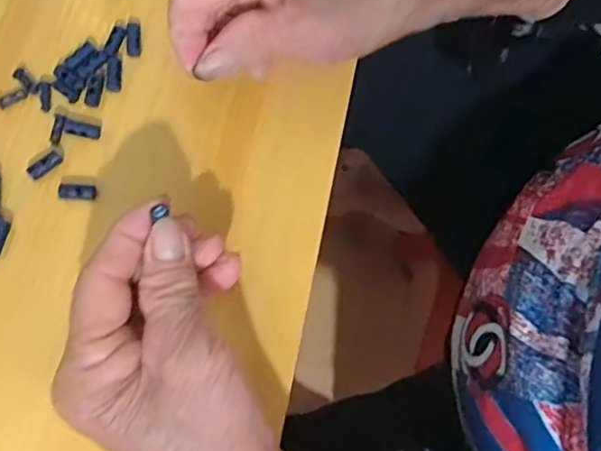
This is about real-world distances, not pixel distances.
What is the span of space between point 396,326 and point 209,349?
61.9cm

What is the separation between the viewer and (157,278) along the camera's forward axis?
22.5 centimetres

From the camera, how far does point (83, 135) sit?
28.7 centimetres

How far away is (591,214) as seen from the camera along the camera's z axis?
0.307 metres

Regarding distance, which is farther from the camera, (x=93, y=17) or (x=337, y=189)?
(x=337, y=189)

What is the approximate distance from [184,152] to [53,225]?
0.077 m

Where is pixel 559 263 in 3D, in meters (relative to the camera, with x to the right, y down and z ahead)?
(0.125, 0.018, 0.301)

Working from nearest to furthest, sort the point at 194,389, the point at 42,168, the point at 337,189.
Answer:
the point at 194,389
the point at 42,168
the point at 337,189

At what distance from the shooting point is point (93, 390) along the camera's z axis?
204 mm

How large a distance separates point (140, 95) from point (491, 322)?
0.222 m

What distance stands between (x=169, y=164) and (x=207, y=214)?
1.45 inches

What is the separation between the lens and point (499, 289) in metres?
0.322

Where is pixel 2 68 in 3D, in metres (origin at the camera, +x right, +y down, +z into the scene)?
(-0.163, -0.086, 0.292)

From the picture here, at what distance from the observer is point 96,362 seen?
20.6cm

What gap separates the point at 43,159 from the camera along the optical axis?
28.0cm

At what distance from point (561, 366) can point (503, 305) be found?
0.044 meters

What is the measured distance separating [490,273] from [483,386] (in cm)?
6.1

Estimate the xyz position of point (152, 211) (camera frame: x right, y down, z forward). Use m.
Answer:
(-0.061, -0.006, 0.229)

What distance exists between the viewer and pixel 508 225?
344 mm

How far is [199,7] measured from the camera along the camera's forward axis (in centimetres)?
25.1

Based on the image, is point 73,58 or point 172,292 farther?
point 73,58

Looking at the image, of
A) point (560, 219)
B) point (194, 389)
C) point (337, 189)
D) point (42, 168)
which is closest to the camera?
point (194, 389)

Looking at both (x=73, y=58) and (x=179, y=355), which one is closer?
(x=179, y=355)
